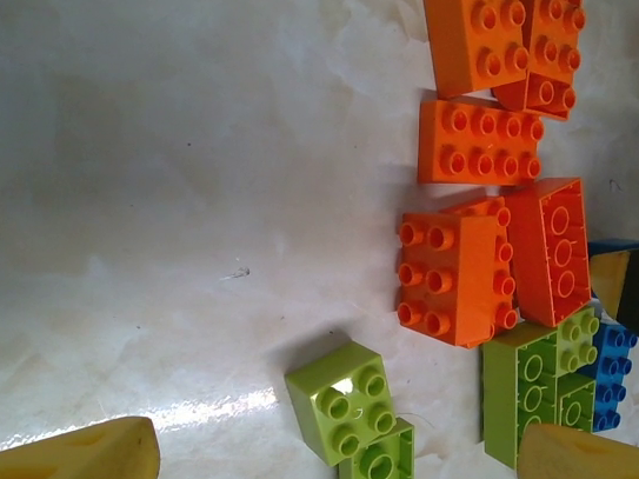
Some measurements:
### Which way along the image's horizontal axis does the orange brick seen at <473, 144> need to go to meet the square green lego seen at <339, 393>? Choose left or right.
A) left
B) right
A

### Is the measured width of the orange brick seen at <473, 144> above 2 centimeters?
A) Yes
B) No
A

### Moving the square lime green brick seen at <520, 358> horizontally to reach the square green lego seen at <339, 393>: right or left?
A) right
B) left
B

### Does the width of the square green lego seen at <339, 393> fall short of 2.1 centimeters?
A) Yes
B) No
B

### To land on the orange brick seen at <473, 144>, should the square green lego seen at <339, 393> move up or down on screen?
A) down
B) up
B

